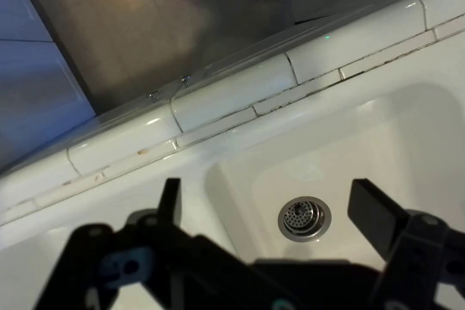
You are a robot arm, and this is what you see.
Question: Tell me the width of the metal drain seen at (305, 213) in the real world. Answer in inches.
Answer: ~4.5 in

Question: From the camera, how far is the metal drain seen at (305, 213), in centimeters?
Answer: ~68.1 cm

